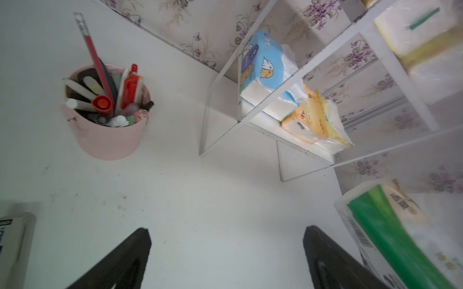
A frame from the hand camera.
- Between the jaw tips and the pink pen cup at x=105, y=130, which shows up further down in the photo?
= the jaw tips
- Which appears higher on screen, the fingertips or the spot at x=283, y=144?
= the spot at x=283, y=144
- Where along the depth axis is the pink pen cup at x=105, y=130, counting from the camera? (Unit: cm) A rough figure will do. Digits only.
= 19
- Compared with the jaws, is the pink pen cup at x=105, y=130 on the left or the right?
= left
